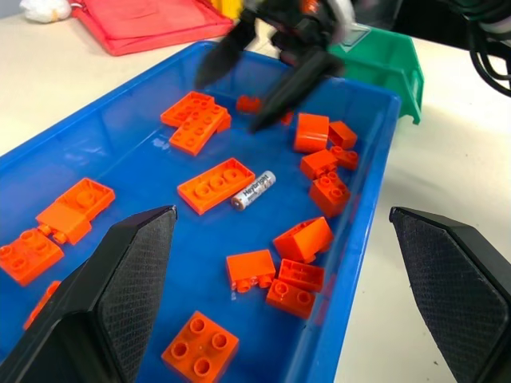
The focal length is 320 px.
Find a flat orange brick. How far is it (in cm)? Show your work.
Position in the image: (217, 185)
Opposite edges: (186, 202), (244, 166)
Span in pixels = √((244 − 186)² + (202 − 166)²) = 68 px
Real span ≈ 6.0 cm
Distance = focal length × real span ÷ span in pixels = 320 × 6.0 ÷ 68 = 28.2 cm
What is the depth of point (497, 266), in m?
0.063
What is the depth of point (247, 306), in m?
0.205
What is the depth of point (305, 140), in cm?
30.0
